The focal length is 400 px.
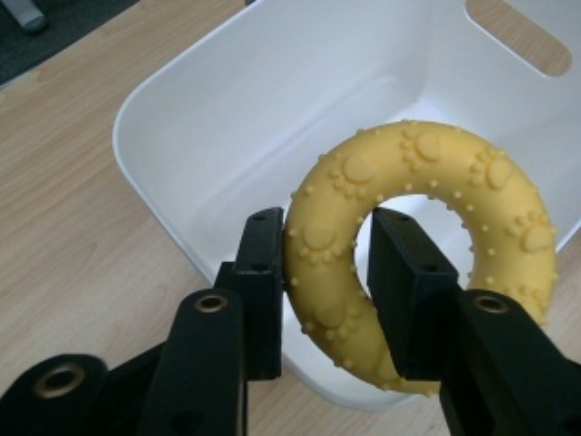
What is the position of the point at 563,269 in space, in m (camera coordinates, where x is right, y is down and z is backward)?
(0.223, 0.042, -0.320)

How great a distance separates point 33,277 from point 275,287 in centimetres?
29.9

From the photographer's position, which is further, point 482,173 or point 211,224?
point 211,224

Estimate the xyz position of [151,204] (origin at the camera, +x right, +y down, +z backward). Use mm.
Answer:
(-58, -6, -164)

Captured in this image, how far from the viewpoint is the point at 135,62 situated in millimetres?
368

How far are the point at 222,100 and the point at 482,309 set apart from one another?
20.2 cm

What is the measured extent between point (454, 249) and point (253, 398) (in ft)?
0.632

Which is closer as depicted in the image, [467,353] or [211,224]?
[467,353]

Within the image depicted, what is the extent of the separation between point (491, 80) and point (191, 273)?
273 millimetres

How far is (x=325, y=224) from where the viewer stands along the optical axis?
3.24 inches

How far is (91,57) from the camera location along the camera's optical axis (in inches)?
14.45

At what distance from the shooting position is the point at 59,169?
12.95 inches

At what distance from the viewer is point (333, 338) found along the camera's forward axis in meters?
0.084

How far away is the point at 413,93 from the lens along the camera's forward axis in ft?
1.160

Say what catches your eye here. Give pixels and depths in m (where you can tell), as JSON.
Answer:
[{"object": "yellow rubber ring toy", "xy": [458, 158]}, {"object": "cut-out handle", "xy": [516, 35], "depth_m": 0.404}, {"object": "white plastic tub", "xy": [267, 117], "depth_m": 0.294}]

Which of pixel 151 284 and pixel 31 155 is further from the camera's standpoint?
pixel 31 155

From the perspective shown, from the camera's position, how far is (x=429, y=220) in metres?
0.325

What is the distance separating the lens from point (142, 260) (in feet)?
1.007
